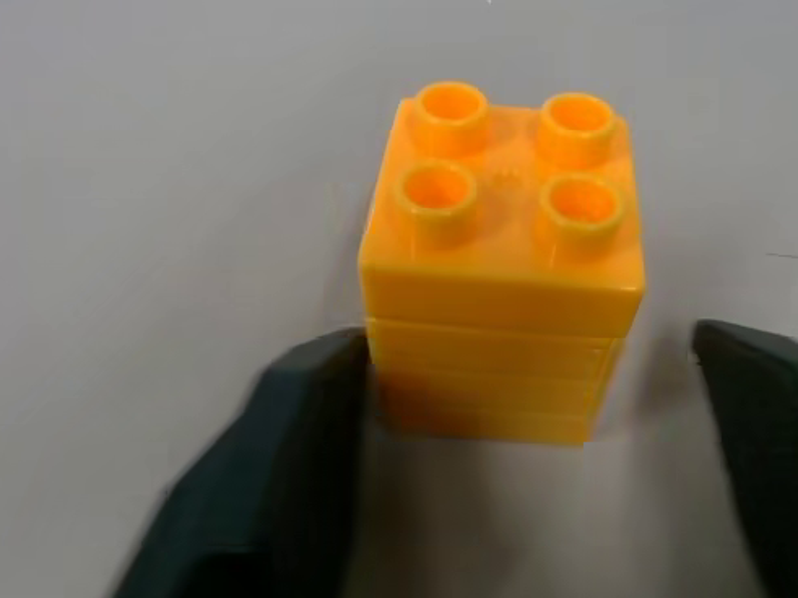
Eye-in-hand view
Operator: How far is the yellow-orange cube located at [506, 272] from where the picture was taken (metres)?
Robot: 0.074 metres
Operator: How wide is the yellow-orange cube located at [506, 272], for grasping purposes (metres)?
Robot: 0.033 metres
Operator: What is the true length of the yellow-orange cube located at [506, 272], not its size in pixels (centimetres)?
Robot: 4.7 centimetres
